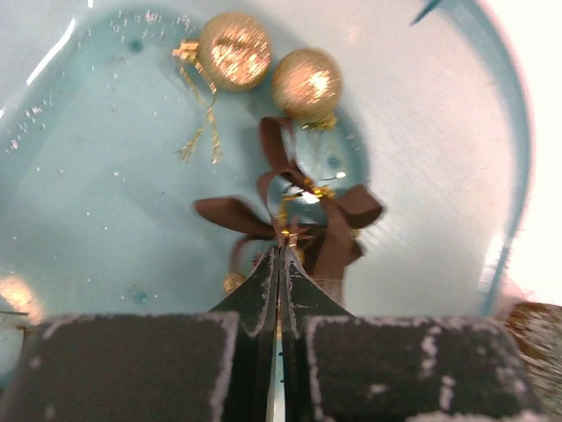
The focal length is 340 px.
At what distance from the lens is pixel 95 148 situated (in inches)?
6.94

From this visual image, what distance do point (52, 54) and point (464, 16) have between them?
261mm

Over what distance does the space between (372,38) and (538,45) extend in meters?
0.141

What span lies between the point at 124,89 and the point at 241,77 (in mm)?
63

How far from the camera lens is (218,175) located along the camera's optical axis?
0.192 meters

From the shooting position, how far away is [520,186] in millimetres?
252

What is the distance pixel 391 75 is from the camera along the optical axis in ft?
0.736

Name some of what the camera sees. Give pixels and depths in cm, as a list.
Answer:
- brown ribbon bow [290,215]: 19.9 cm
- blue tub [505,176]: 24.8 cm

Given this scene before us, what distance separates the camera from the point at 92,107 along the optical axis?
0.176 metres

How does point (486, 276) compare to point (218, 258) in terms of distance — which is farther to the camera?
point (486, 276)

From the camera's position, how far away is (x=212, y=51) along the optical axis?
0.549 ft

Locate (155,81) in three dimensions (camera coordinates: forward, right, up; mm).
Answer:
(184, -69, 71)

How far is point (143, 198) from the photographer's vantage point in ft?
0.597

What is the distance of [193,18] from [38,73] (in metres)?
0.083

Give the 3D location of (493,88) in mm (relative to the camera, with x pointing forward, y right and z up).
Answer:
(246, 152, 91)

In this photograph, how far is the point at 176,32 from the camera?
186mm

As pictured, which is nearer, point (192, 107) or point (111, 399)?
point (111, 399)

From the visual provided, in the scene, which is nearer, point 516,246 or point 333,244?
point 333,244
